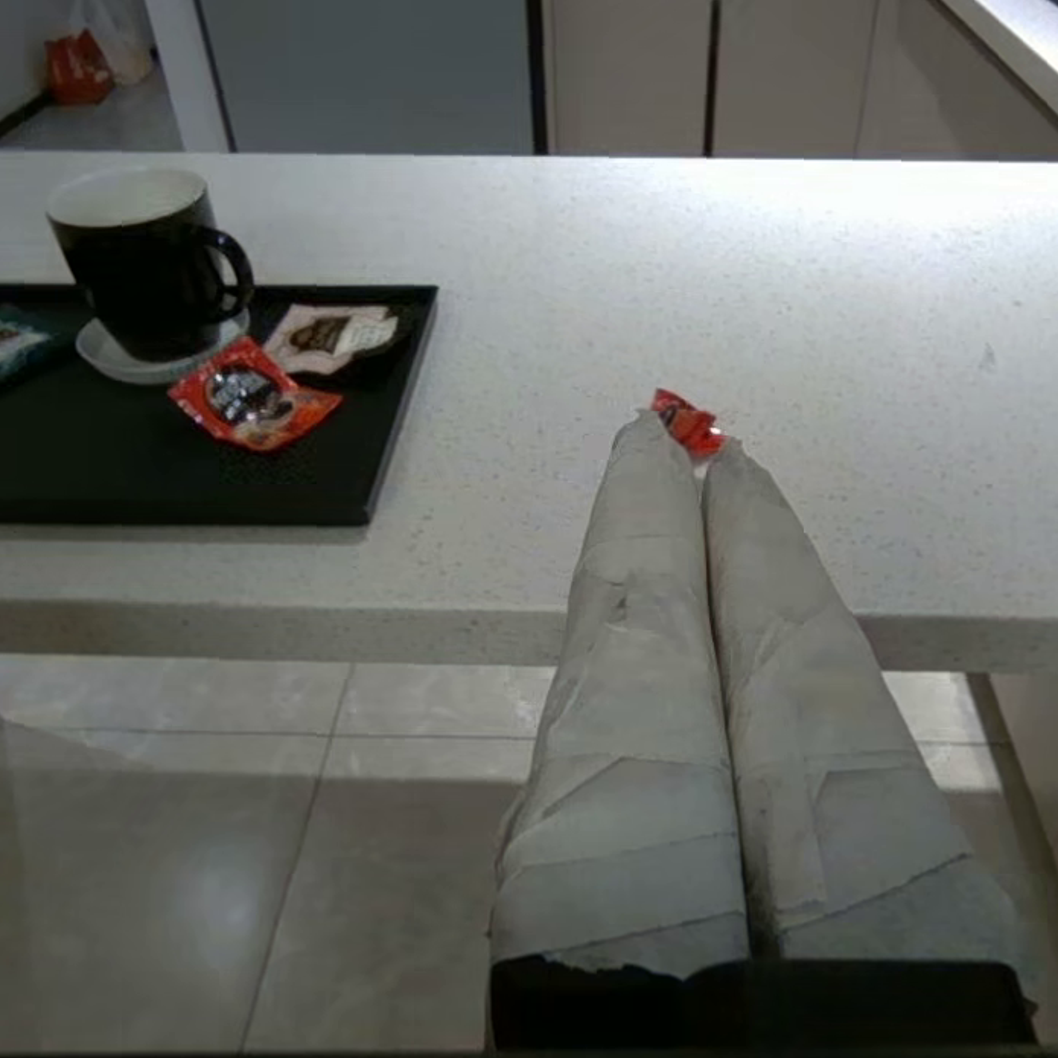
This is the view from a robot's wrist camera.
**What's the distance from my viewpoint to the small red sachet located at (239, 395)? Answer in a sentence.**
The estimated depth of the small red sachet located at (239, 395) from the camera is 562 mm.

**what depth is the black kettle tray at
Answer in a sentence.**
The photo places the black kettle tray at a depth of 546 mm.

**Does the small red sachet located at (239, 395) measure less than 50 mm from side to side? Write 1 for yes and 0 for no.**
0

